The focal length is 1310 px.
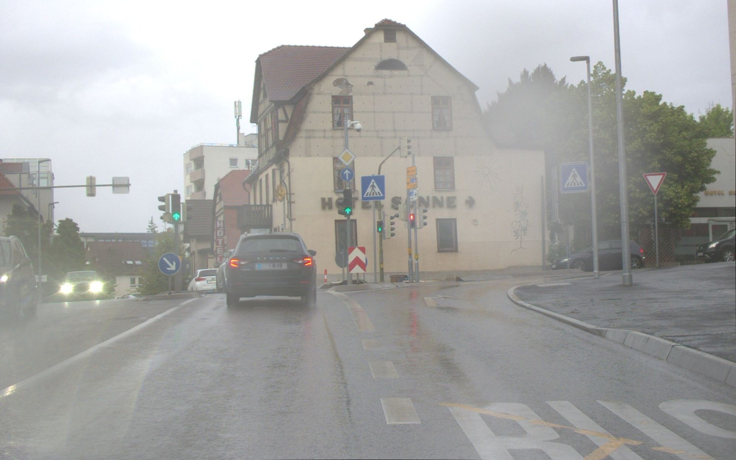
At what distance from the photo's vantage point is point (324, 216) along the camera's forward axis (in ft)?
208

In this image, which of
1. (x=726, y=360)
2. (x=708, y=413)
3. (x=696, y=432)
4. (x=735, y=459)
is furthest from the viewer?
(x=726, y=360)

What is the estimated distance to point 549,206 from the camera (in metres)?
65.8

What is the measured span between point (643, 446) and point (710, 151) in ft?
200

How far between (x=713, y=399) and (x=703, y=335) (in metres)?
4.51

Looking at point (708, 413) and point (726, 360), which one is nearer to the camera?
point (708, 413)

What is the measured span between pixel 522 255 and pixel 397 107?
958cm

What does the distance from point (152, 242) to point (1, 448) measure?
86.7 feet

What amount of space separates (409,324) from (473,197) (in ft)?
87.7

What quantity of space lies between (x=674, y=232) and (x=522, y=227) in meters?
8.15

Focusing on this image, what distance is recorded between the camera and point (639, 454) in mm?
8455

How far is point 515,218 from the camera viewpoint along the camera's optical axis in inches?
2570

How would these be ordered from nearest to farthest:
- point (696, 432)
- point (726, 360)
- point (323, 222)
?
1. point (696, 432)
2. point (726, 360)
3. point (323, 222)

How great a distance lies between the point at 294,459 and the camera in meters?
8.48

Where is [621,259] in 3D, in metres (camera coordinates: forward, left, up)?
(35.77, -6.97, -0.92)

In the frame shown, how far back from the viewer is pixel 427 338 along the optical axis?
38.6m

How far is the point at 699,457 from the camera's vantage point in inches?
329

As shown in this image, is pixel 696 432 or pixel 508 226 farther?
pixel 508 226

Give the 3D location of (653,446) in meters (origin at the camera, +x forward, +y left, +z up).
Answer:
(8.74, -1.92, -1.46)

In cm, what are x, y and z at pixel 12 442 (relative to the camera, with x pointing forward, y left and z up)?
(911, 245, -150)

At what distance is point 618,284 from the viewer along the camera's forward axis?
31189 millimetres

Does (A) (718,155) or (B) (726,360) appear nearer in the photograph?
(B) (726,360)

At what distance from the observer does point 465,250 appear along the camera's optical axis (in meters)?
64.6
